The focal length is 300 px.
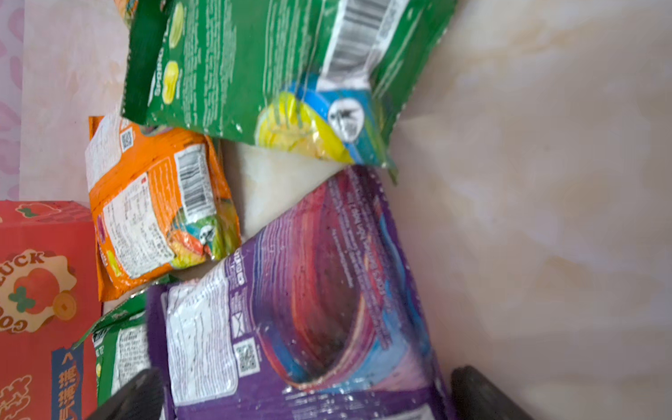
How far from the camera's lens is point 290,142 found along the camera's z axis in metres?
0.103

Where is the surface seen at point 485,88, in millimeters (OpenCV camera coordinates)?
(46, -36, 101)

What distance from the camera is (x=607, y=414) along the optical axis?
0.084 metres

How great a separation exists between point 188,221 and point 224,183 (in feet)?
0.085

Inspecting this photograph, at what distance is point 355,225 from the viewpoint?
0.098 metres

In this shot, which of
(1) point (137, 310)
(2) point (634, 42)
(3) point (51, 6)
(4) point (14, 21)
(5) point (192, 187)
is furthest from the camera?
(4) point (14, 21)

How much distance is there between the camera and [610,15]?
0.284ft

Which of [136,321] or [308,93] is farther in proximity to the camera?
[136,321]

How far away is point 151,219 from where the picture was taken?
155 mm

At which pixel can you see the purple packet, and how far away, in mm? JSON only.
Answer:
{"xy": [296, 316], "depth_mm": 103}

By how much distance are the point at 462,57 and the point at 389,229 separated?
0.193 ft

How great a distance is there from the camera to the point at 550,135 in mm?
92

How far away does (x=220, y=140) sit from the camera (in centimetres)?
16.9

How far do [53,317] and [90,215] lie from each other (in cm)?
8.7

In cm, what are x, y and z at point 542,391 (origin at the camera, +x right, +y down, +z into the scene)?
(5.7, 4.8, 9.1)

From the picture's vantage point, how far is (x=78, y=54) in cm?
30.2

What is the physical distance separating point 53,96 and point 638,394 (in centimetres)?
54.6

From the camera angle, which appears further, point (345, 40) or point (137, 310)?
point (137, 310)
